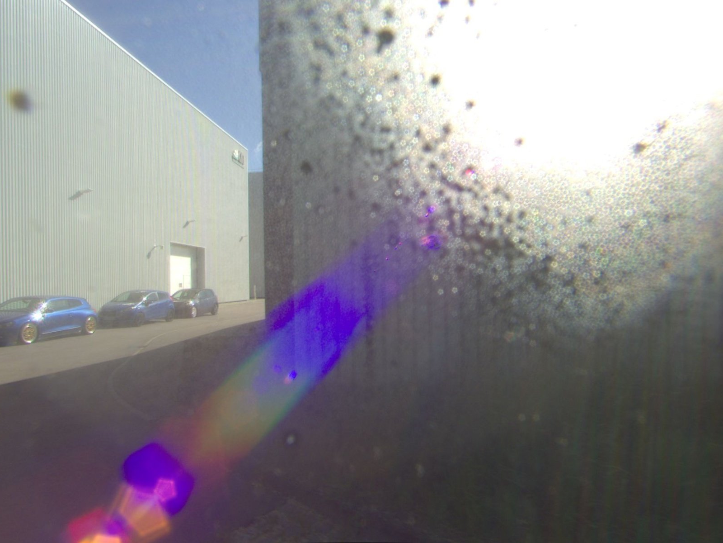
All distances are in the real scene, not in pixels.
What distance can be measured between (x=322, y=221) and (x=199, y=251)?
104 ft

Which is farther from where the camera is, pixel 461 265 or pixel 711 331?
pixel 461 265

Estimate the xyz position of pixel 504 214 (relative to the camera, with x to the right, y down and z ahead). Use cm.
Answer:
(162, -62, 506)

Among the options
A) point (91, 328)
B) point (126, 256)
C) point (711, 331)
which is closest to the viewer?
point (711, 331)

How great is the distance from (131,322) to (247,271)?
25201 millimetres

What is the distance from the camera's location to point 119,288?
24.3 metres

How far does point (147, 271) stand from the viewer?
2687 centimetres

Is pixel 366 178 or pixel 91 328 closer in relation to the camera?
pixel 366 178

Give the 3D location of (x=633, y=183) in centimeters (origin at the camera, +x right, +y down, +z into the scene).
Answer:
(299, -94, 494)

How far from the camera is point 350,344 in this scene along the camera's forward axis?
16.0 ft

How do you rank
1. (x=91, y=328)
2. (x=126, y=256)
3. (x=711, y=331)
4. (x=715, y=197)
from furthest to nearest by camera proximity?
(x=126, y=256)
(x=91, y=328)
(x=715, y=197)
(x=711, y=331)

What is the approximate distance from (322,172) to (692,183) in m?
4.07

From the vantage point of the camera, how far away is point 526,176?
5.04 meters

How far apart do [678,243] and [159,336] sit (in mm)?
14590

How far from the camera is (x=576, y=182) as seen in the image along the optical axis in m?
4.98

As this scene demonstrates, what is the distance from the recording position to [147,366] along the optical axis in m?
9.02

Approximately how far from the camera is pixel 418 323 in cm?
514

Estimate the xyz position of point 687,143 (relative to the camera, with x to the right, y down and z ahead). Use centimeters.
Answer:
(353, -133, 487)

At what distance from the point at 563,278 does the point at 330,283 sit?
264 centimetres

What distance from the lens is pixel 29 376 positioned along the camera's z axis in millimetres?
7963

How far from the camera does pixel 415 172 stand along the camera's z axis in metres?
5.16

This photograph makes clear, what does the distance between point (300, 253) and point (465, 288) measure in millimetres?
1965

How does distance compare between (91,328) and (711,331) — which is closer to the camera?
(711,331)
